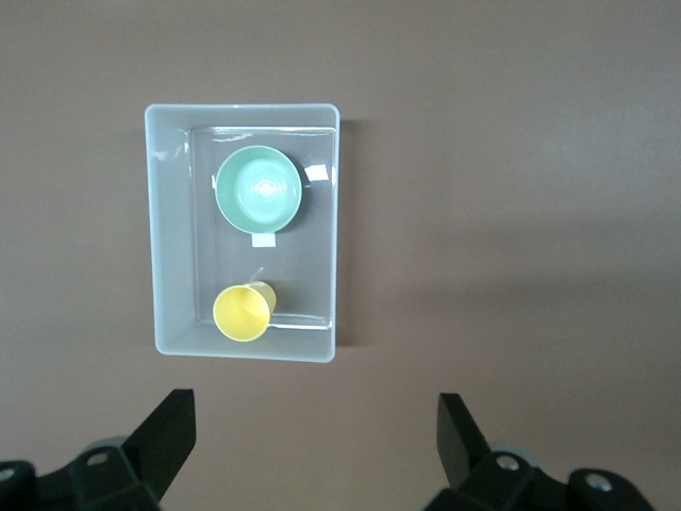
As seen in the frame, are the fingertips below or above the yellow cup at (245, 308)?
below
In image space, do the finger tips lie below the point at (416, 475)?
no
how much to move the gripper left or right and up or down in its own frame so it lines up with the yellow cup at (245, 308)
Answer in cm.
12.9 left, then 4.2 down
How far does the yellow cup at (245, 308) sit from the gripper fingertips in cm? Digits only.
43.7
